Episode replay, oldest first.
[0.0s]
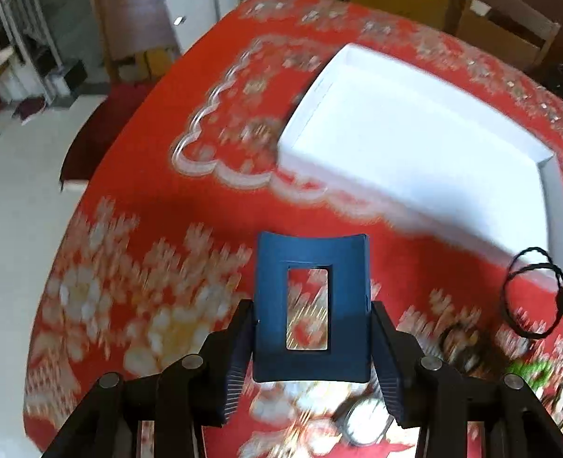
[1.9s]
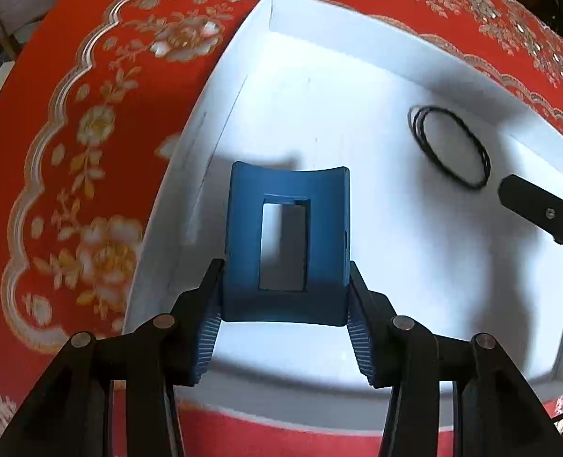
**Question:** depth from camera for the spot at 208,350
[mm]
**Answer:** about 83 mm

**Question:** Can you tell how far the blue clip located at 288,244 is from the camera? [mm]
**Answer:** about 137 mm

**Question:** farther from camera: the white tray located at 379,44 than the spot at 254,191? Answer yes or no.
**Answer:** yes

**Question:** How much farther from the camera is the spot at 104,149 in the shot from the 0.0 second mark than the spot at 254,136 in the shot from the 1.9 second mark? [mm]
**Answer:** 527 mm

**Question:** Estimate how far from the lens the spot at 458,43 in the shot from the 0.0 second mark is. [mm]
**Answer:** about 436 mm

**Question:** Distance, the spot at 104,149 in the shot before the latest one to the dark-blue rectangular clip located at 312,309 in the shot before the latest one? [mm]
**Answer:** about 747 mm

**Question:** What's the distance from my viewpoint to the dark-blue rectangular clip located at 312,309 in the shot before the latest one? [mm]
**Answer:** about 205 mm

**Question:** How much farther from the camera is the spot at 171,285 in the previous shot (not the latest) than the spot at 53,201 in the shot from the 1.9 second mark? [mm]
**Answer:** 81 mm

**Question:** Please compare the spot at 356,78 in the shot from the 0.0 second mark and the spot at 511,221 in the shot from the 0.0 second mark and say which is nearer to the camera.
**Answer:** the spot at 511,221 in the shot from the 0.0 second mark

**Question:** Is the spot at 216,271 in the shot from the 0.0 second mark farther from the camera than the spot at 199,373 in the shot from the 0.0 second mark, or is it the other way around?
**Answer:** the spot at 216,271 in the shot from the 0.0 second mark

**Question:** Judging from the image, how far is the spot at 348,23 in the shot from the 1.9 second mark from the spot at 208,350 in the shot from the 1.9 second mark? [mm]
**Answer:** about 179 mm

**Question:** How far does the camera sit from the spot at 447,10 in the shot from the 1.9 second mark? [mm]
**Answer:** about 196 mm

